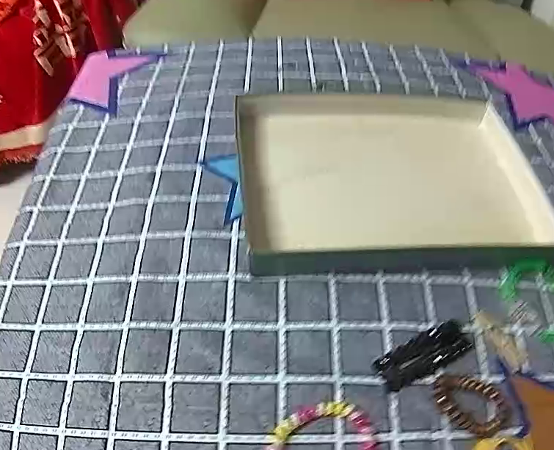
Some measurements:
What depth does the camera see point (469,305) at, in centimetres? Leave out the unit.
34.2
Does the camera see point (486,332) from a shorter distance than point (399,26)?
yes
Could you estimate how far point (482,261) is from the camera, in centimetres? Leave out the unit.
35.8
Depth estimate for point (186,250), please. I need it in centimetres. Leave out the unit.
36.9
